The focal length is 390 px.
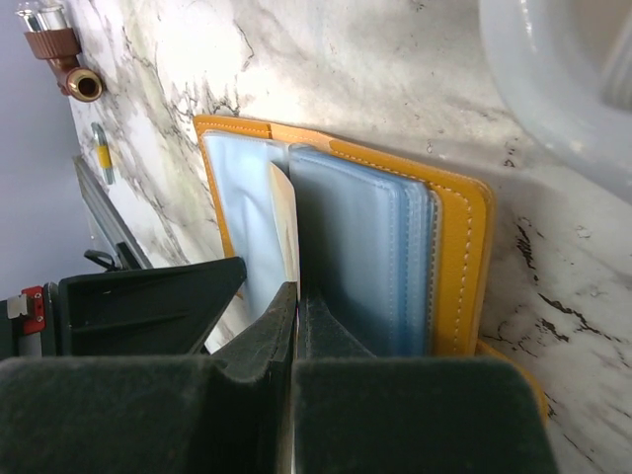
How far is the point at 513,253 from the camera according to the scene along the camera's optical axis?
0.094m

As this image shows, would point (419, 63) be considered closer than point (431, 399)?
No

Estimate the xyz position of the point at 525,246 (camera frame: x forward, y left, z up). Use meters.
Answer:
(0.091, -0.049, -0.002)

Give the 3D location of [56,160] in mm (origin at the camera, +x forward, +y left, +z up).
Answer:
(557, 380, 114)

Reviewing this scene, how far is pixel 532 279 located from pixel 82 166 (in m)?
0.622

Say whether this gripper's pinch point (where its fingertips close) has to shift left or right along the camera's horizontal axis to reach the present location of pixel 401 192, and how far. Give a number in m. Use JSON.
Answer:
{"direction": "right", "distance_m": 0.027}

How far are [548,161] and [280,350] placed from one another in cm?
6.9

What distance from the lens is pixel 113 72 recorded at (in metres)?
0.300

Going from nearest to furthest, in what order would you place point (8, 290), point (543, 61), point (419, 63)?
point (543, 61) → point (419, 63) → point (8, 290)

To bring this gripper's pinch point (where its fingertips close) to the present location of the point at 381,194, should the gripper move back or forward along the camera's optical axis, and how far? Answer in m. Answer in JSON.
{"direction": "back", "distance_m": 0.044}

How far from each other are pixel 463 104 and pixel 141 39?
22.1 centimetres

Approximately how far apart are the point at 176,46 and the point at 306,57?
0.356 feet

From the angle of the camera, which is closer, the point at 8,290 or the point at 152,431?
the point at 152,431

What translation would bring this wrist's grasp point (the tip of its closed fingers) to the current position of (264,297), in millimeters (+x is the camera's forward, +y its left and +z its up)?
(49, 22, -10)

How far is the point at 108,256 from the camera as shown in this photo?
0.483 m

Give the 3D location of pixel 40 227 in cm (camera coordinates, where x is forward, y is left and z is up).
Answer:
(60.1, 43.6, 1.8)

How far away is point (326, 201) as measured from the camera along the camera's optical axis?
13.1cm

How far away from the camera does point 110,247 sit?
55.2 cm

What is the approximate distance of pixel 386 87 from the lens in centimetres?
10.8

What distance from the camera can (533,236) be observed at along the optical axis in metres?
0.089

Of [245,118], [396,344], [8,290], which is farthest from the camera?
[8,290]

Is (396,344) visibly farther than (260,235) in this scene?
No

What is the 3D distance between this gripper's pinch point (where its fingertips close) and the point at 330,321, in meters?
0.050

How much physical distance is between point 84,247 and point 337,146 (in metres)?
0.682

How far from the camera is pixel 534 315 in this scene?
9.4 cm

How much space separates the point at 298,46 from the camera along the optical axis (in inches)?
5.12

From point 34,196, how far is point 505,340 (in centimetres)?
67.0
